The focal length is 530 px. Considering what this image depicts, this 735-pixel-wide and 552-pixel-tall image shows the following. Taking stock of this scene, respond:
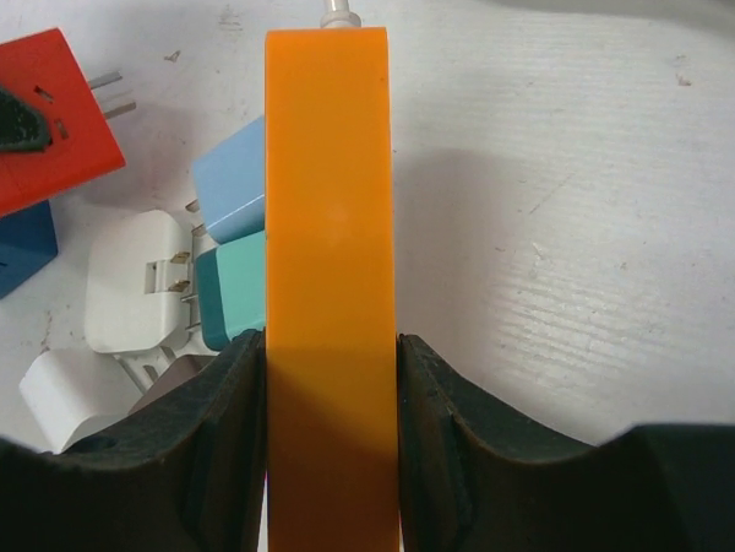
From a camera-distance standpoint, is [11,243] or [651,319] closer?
[651,319]

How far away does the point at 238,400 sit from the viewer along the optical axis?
97mm

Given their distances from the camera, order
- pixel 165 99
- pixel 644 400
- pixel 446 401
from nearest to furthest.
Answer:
pixel 446 401
pixel 644 400
pixel 165 99

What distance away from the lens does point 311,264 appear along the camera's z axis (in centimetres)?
12.5

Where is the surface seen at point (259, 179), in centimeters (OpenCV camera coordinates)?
(-4.2, -3.8, 20.6)

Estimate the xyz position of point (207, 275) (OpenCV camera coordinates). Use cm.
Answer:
(-6.4, 0.0, 20.8)

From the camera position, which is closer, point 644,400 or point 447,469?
point 447,469

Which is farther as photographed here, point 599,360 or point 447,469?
point 599,360

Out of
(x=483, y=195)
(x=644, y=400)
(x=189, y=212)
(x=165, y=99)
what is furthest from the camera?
(x=165, y=99)

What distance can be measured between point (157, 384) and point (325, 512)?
11.6 centimetres

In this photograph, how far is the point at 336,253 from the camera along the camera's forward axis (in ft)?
0.411

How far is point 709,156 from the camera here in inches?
6.65

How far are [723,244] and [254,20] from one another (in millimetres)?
223

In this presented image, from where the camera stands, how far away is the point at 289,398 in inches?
4.77

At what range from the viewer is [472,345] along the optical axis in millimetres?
188

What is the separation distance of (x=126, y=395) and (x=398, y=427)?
0.154m

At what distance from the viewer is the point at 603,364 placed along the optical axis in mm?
170

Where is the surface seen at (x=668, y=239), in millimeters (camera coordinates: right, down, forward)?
(94, -11, 169)

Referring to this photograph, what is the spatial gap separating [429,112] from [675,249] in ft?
0.330

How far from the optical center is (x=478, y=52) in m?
0.208

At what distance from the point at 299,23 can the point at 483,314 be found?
162 mm

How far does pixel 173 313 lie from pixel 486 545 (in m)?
0.197

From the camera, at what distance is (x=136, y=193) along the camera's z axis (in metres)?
0.273
